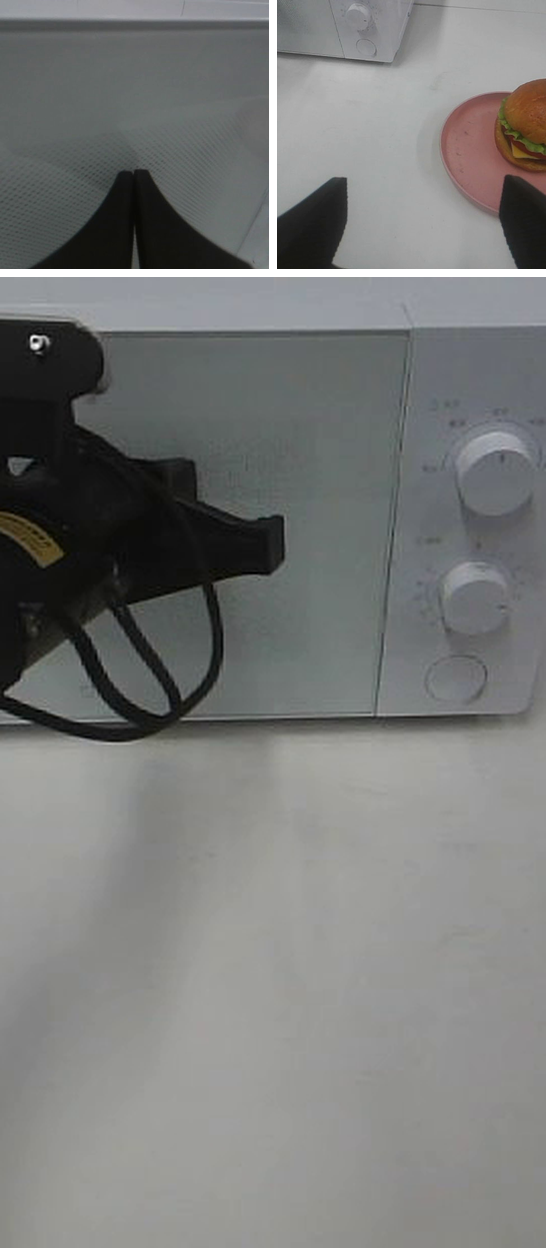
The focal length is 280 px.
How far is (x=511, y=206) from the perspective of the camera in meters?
0.108

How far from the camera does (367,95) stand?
489mm

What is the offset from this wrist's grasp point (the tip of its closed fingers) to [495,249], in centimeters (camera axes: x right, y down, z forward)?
(9.4, 11.0, 21.5)

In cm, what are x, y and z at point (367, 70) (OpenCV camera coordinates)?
(-8.2, -12.0, 52.7)

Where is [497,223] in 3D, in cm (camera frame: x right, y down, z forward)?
(10.9, 11.2, 35.4)

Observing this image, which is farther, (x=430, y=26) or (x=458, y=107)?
(x=430, y=26)

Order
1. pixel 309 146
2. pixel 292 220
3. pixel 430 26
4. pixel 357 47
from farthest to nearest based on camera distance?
pixel 430 26, pixel 357 47, pixel 309 146, pixel 292 220

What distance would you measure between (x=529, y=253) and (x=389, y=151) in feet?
1.097

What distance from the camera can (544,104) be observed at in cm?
33.4

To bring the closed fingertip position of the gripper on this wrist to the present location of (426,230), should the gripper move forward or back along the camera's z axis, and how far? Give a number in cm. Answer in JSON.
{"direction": "forward", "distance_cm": 23.1}

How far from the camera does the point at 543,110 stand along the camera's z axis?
1.093 ft

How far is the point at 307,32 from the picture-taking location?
0.492m

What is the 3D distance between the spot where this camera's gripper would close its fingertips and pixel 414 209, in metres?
0.257

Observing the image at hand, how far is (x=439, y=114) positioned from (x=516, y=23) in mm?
319

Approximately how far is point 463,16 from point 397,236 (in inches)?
19.71

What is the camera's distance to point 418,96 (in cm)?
48.5

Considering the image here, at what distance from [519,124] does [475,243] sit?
0.510 feet

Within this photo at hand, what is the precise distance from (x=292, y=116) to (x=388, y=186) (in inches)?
8.05

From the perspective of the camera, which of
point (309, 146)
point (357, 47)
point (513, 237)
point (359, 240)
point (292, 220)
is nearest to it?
point (292, 220)

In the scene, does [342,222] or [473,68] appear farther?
[473,68]

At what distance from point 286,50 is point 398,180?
339 millimetres

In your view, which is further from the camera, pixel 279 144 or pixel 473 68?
pixel 473 68

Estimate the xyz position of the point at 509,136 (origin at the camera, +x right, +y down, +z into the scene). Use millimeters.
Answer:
(128, 3, 361)

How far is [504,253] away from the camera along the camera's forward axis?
33.4 cm

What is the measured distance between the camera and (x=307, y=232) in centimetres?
8.3

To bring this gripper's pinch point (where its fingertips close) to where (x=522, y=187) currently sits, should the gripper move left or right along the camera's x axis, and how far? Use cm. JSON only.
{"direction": "right", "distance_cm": 3.5}

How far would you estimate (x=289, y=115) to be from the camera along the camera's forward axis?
470 millimetres
